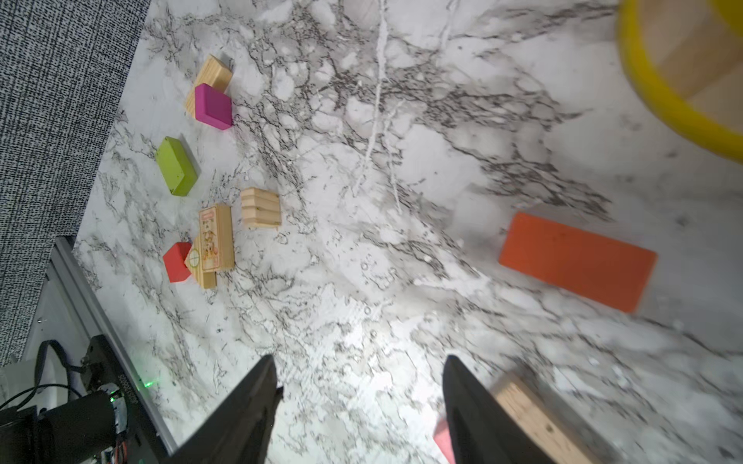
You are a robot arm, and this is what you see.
How wide does the orange slab measure? Reply in plain English. Side to side, the width of the orange slab is about 3.0 cm.
Compute the depth of the orange slab in camera coordinates. Reply in plain English. Measured from the camera, the orange slab is 13.2 cm away.
